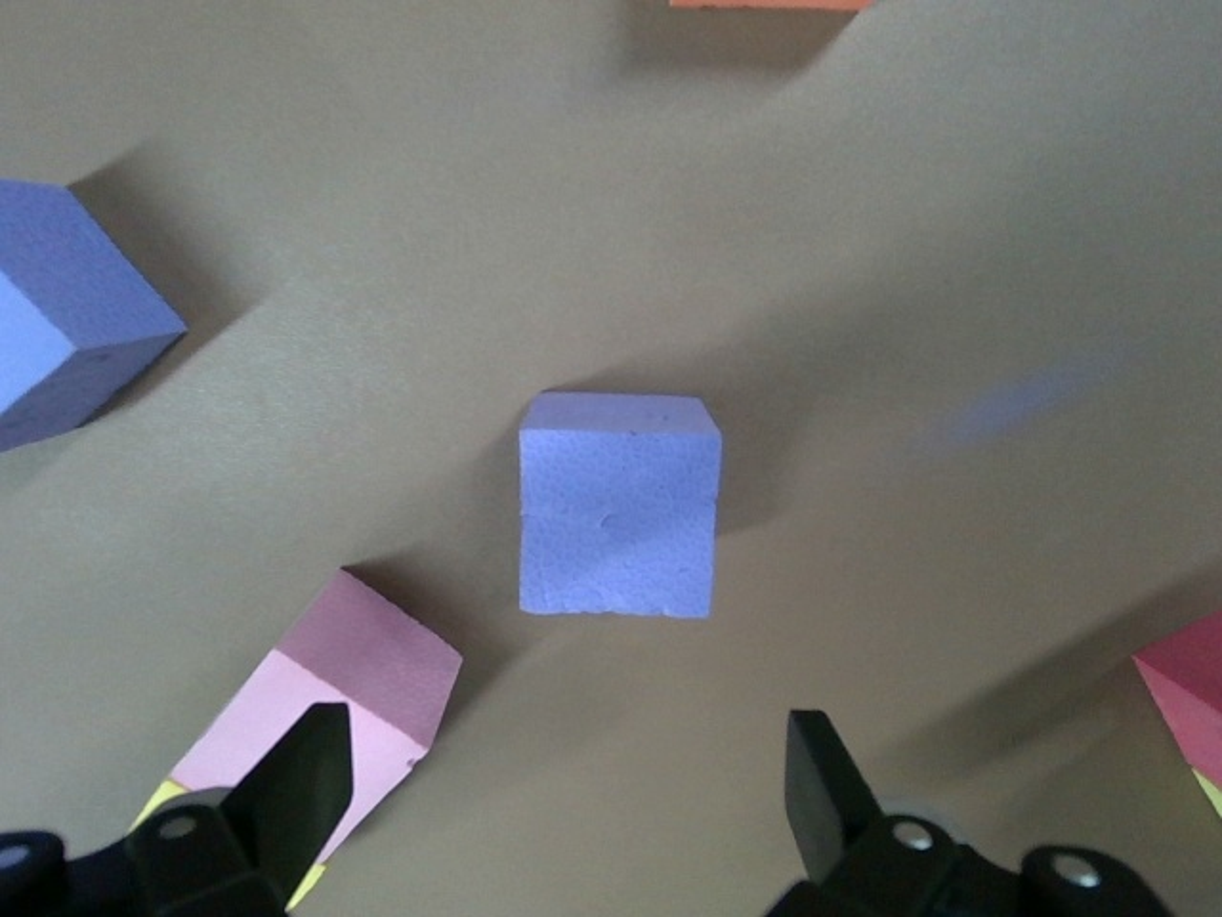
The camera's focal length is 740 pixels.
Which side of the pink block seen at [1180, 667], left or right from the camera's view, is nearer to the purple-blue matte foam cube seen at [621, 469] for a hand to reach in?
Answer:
left
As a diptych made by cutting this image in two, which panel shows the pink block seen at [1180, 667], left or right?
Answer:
right
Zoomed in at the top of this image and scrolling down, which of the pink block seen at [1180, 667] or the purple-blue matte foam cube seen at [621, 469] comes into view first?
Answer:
the purple-blue matte foam cube
